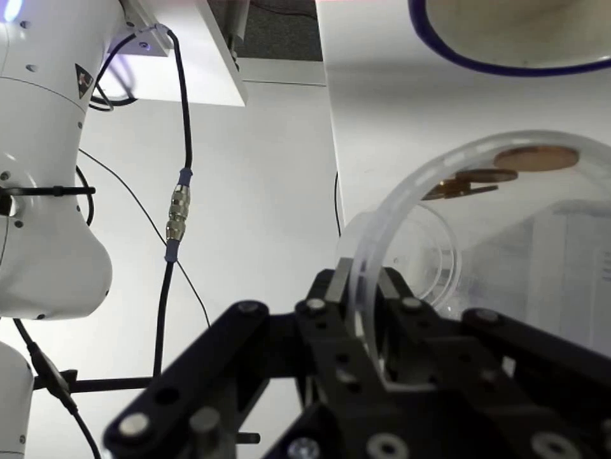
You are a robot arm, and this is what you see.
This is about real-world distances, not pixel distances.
[INFO] measured distance pixel (x=205, y=44) to pixel (x=160, y=431): 0.624 m
[INFO] closer: pixel (x=365, y=31) or pixel (x=156, y=416): pixel (x=156, y=416)
[INFO] pixel (x=205, y=44) distance to camera: 0.613 m
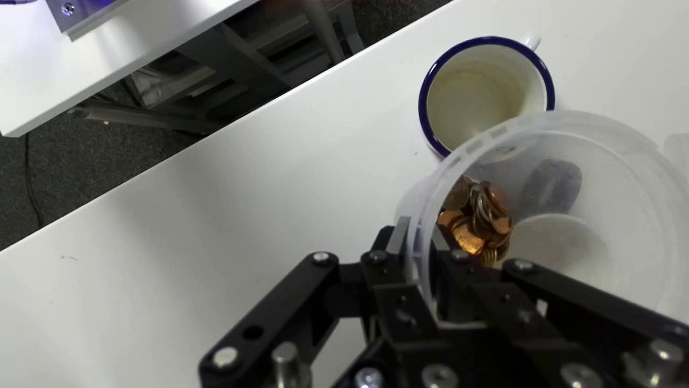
[INFO] measured distance pixel (x=651, y=71) to the white mug at (x=473, y=108): 0.151 m
[INFO] closer: pixel (x=458, y=15) or pixel (x=257, y=288): pixel (x=458, y=15)
[INFO] the white mug at (x=473, y=108) distance to camera: 0.334 m
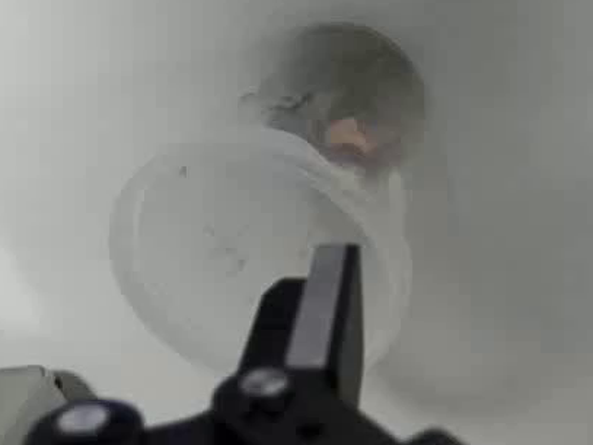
[INFO] measured distance pixel (x=194, y=8) to pixel (x=203, y=85): 0.038 m
[INFO] closer: pixel (x=10, y=339) or pixel (x=194, y=8): pixel (x=194, y=8)
[INFO] pixel (x=481, y=187) distance to camera: 0.456 m
